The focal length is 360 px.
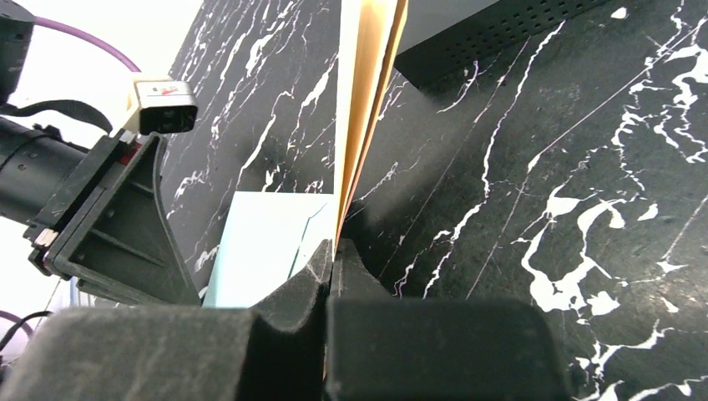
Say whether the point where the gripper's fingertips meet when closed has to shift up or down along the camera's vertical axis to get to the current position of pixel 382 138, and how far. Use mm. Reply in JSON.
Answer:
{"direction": "up", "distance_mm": 53}

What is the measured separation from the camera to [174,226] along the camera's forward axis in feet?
1.129

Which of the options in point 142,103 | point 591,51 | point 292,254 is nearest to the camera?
point 591,51

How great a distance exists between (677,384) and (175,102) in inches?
12.09

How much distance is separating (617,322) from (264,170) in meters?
0.221

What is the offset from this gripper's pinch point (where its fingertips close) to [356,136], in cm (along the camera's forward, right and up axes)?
(-4.2, 0.8, 3.8)

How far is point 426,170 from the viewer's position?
16.8 cm

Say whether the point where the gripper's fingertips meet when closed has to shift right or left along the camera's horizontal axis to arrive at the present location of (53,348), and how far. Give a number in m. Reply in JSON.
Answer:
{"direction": "left", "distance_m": 0.018}

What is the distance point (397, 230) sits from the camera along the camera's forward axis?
16.8 centimetres

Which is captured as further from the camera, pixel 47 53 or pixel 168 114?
pixel 47 53

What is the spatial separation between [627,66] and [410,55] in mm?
83

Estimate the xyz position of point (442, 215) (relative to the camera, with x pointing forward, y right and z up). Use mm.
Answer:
(155, 38, -5)

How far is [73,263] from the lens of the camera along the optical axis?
0.669 ft

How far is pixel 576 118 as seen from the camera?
0.425 ft

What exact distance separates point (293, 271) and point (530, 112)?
0.473 feet

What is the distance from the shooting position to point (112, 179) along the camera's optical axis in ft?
0.750

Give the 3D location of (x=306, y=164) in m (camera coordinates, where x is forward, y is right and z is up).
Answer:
(0.231, -0.030, 0.025)

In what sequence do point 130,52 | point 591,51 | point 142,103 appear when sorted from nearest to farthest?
1. point 591,51
2. point 142,103
3. point 130,52

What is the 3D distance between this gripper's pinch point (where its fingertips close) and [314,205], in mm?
68

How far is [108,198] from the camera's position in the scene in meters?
0.219

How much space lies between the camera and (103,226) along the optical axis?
0.218 metres

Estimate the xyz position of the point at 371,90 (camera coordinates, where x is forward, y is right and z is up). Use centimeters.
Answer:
(10.5, 0.5, 3.3)

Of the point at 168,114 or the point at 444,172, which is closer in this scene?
the point at 444,172

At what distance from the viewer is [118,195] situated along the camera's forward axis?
225mm

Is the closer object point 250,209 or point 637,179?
point 637,179

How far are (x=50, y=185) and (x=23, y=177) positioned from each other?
1.4 cm

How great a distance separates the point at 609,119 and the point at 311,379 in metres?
0.127
